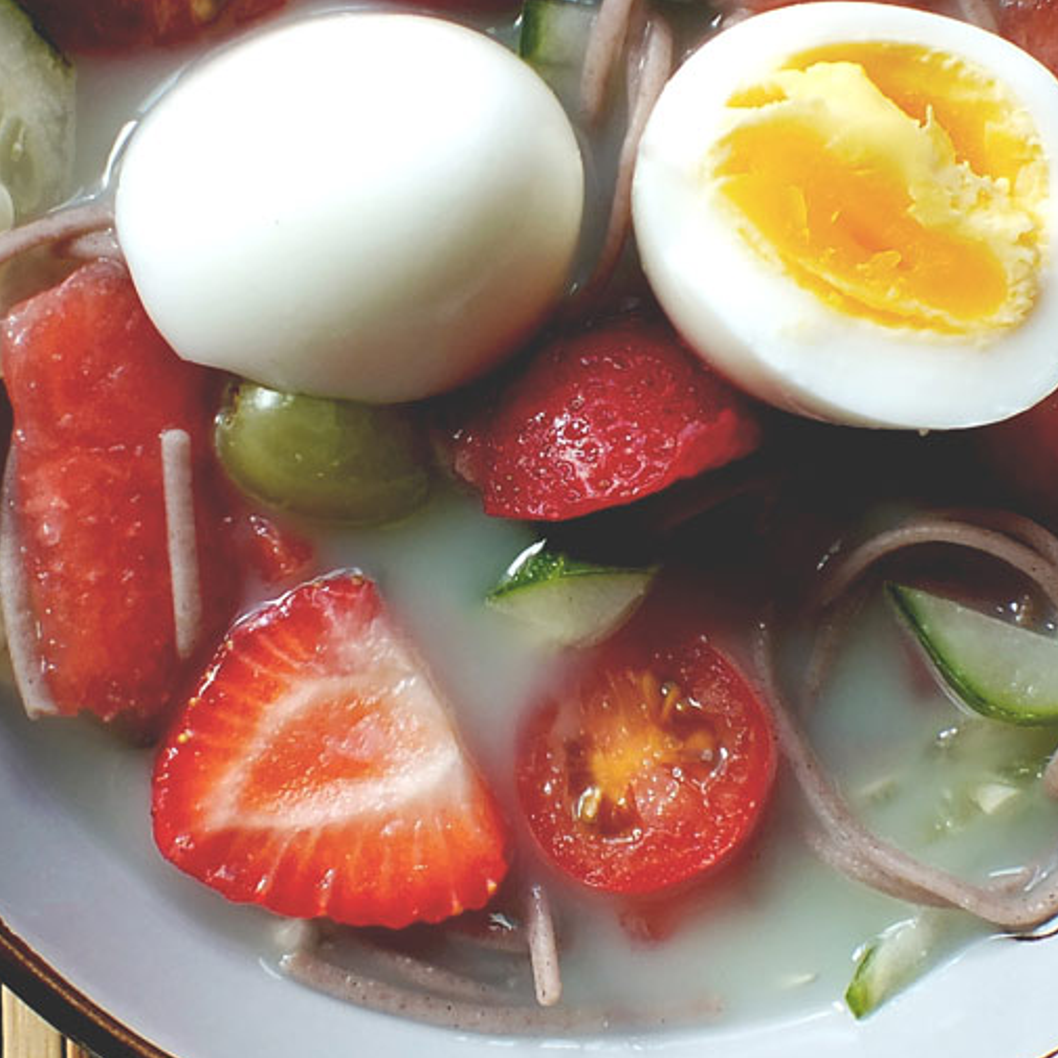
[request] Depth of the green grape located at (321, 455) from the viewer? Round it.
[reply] 0.24 metres
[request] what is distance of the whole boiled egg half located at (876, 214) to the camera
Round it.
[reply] 0.24 metres
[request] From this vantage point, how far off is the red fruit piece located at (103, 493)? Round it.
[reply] 0.25 metres
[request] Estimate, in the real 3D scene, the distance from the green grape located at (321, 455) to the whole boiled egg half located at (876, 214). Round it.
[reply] 0.07 metres
